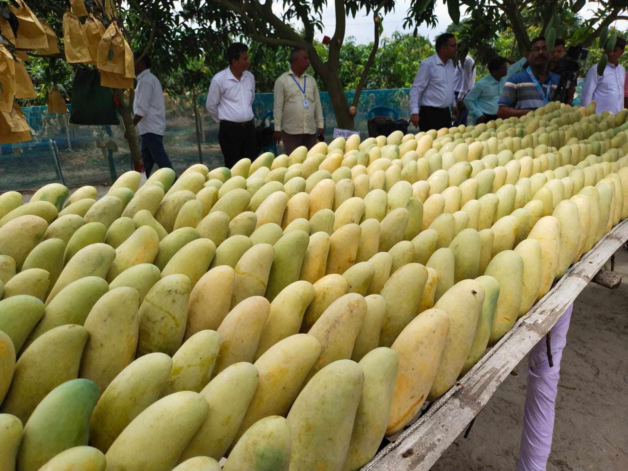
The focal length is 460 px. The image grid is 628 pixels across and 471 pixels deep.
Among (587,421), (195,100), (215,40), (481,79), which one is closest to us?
(587,421)

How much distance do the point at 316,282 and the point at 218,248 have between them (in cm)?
30

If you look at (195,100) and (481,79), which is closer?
(481,79)

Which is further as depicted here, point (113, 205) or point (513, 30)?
point (513, 30)

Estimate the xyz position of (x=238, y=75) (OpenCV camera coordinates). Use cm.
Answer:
(-75, -159, 458)

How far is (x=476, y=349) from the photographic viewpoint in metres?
1.11

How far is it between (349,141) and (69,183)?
5.80 metres

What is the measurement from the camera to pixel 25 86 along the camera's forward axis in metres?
2.98

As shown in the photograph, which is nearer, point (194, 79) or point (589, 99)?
point (589, 99)

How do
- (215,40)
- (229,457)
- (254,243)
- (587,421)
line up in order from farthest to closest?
(215,40) → (587,421) → (254,243) → (229,457)

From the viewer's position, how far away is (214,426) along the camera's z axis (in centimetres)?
73

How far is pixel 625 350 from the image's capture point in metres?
2.92

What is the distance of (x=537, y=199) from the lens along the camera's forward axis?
5.71 feet

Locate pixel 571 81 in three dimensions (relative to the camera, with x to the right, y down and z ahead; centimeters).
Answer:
(272, -162, 488)

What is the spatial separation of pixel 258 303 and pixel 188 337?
205 mm

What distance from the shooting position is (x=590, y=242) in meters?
1.78

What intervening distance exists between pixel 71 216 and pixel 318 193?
799 millimetres

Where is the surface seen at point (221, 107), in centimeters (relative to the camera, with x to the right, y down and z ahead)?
(-94, -130, 470)

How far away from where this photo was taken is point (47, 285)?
1058 millimetres

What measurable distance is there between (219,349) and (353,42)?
16649 millimetres

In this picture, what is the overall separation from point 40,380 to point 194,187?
41.4 inches

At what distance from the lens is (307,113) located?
4.89 meters

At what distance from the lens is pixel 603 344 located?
3.00 m
